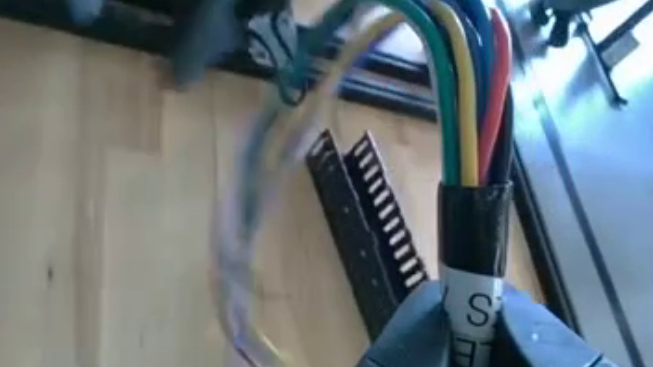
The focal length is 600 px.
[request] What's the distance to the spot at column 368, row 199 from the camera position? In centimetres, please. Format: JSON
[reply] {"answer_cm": 57.3}
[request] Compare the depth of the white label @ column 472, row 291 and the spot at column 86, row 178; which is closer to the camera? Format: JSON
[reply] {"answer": "white label @ column 472, row 291"}
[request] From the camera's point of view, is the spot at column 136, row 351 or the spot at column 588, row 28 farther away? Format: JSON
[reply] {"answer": "spot at column 588, row 28"}
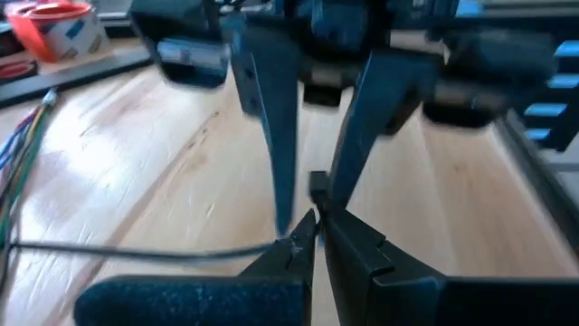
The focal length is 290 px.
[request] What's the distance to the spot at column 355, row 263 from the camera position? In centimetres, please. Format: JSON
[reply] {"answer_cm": 6.7}
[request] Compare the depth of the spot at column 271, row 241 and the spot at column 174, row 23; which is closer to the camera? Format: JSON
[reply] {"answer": "spot at column 174, row 23"}
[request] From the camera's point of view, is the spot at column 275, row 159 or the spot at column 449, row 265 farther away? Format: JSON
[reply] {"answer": "spot at column 449, row 265"}
